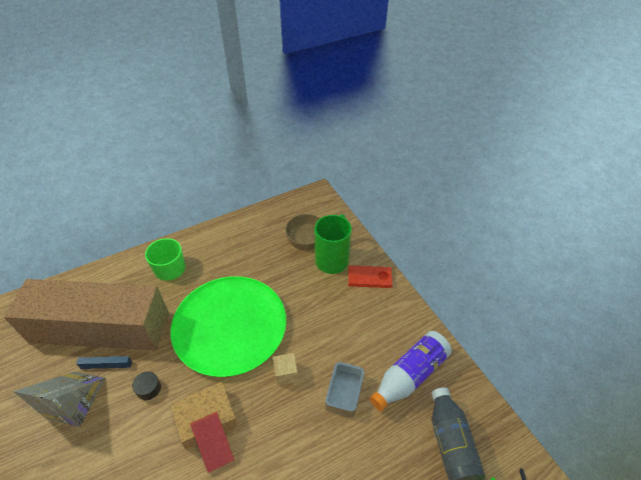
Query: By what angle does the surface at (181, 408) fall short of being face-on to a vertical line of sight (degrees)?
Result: 0°
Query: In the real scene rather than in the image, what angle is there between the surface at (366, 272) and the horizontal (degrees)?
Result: 0°
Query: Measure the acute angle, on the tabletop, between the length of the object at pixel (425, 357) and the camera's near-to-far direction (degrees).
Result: 47°
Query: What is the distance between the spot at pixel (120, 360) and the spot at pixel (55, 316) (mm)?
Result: 138 millimeters
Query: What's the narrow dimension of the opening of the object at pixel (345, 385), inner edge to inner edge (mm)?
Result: 46 millimeters
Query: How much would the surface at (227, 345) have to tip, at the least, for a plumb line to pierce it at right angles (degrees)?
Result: 0°
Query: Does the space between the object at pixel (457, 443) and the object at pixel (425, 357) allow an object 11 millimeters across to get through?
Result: Yes
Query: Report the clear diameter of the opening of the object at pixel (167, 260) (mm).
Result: 69 millimeters
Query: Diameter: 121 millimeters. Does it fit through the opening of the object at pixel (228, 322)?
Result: Yes
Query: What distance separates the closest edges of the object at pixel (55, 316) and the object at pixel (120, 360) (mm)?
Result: 25 millimeters
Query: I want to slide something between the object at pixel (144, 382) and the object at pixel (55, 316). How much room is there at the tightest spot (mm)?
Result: 53 millimeters
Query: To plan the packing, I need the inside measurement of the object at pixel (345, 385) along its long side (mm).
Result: 75 millimeters
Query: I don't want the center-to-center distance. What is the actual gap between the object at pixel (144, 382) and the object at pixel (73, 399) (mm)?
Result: 63 millimeters
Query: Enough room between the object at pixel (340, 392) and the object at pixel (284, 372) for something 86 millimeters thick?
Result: No
